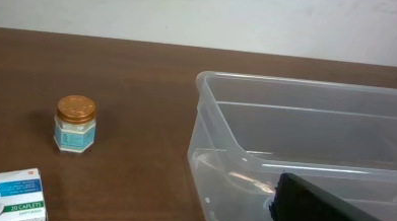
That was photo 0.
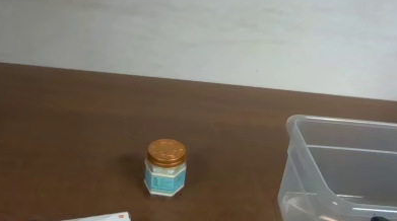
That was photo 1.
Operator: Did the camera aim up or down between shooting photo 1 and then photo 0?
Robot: down
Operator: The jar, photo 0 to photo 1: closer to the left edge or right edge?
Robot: right edge
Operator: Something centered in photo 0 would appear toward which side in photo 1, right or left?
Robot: right
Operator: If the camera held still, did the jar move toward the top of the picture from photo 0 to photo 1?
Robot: no
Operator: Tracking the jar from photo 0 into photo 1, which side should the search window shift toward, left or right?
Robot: right
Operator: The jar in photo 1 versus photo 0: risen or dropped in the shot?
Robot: dropped
